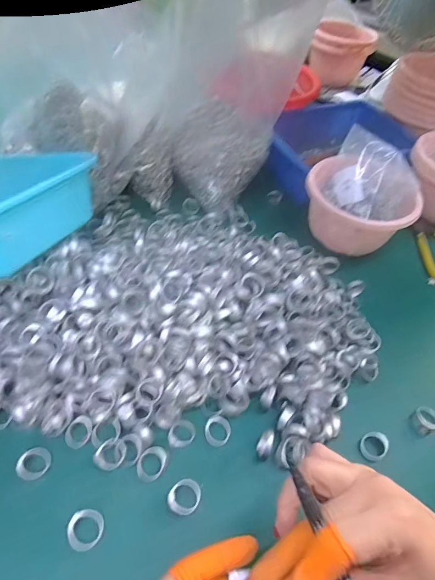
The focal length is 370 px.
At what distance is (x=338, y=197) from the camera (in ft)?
1.739

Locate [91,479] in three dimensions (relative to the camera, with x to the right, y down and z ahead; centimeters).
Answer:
(-11.4, 17.2, 33.2)

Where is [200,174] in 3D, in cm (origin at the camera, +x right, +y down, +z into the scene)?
(-2.5, -17.5, 55.2)

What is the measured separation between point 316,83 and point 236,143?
28.1cm

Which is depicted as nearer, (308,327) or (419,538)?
(419,538)

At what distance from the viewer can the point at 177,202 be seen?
574 millimetres

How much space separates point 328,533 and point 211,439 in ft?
0.562

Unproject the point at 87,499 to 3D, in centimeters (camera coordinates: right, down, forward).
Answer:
(-11.6, 18.6, 32.4)

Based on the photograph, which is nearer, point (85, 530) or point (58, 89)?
point (85, 530)

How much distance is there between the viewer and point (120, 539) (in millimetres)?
317

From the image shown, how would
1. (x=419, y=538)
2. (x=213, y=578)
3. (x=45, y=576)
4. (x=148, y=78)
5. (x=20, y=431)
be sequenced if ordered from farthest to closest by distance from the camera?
(x=148, y=78)
(x=20, y=431)
(x=45, y=576)
(x=213, y=578)
(x=419, y=538)

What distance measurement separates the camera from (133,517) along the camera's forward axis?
1.069 ft

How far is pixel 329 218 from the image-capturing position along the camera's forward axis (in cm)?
49.2

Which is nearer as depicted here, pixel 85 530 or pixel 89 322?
pixel 85 530

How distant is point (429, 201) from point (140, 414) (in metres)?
0.552

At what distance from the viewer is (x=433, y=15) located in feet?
2.242

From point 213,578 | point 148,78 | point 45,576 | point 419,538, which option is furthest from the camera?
point 148,78

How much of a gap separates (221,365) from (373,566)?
20.8 cm

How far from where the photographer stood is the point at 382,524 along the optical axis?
19.4cm

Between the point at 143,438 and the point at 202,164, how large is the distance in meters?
0.391

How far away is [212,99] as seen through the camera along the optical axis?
0.591 meters

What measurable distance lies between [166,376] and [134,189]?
33.2cm

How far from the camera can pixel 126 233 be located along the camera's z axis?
519 millimetres
